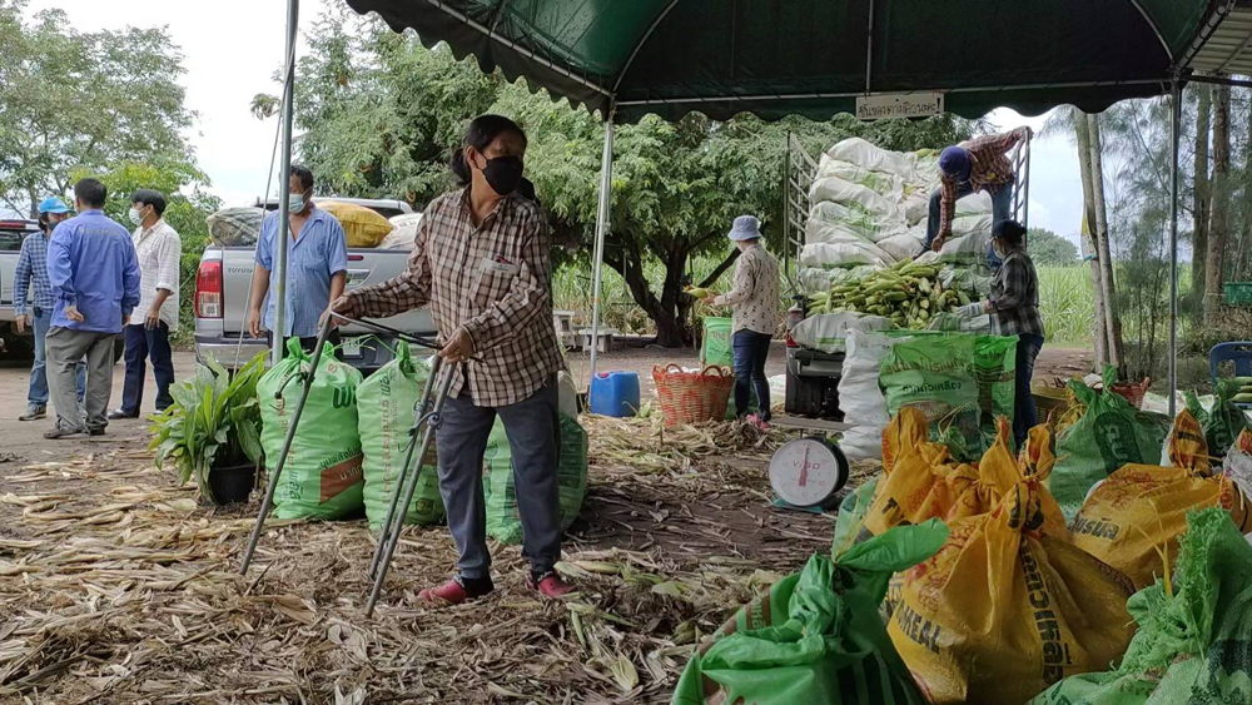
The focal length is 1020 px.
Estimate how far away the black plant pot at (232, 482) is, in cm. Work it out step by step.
Opposite edges: (208, 483), (255, 483)
Actual size ≈ 28.1 cm
Apparent size = 255 − 208 = 47 px
Distance = focal length × actual size / apparent size = 1020 × 28.1 / 47 = 609.8 cm
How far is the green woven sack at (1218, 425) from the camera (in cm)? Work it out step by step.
Opposite edges: (1190, 391), (1215, 462)
Actual size ≈ 27.7 cm
Apparent size = √((1215 − 1190)² + (462 − 391)²) = 75 px
Distance = focal length × actual size / apparent size = 1020 × 27.7 / 75 = 376.7 cm
